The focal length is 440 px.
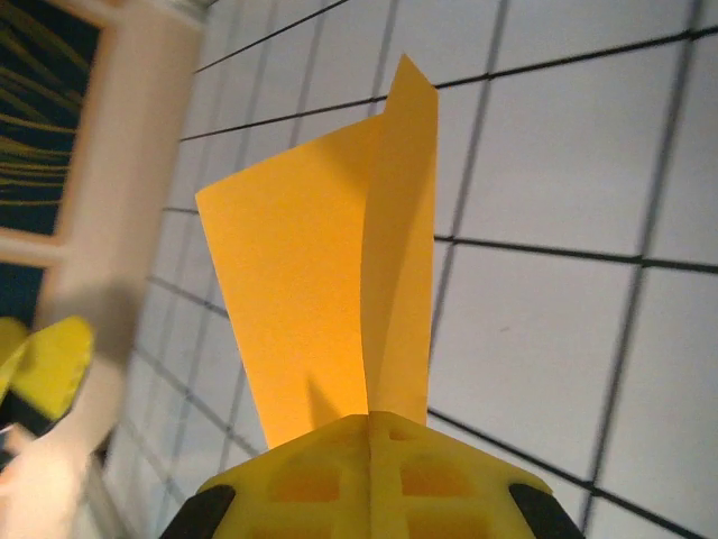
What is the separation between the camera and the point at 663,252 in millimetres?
184

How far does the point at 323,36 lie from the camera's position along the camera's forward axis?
0.402 metres

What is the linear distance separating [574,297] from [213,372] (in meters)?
0.359

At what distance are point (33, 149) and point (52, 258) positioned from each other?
149mm

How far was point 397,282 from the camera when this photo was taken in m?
0.109

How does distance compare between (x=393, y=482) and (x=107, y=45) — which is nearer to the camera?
(x=393, y=482)

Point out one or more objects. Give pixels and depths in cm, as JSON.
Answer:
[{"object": "plane", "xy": [320, 275], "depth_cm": 12.1}]

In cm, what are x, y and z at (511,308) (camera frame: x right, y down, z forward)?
(7.9, 1.8, 23.0)

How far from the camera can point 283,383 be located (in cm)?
12.6

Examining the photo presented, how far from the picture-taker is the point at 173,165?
0.638 m

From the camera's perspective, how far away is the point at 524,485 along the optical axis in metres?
0.062

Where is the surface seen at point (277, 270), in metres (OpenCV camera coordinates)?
(-0.023, -0.001, 0.126)

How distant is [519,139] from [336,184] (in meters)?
0.162

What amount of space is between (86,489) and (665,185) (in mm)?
832

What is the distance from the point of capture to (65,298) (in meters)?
0.641

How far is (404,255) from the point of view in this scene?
0.109m

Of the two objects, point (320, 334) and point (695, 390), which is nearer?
point (320, 334)

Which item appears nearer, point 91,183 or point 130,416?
point 130,416
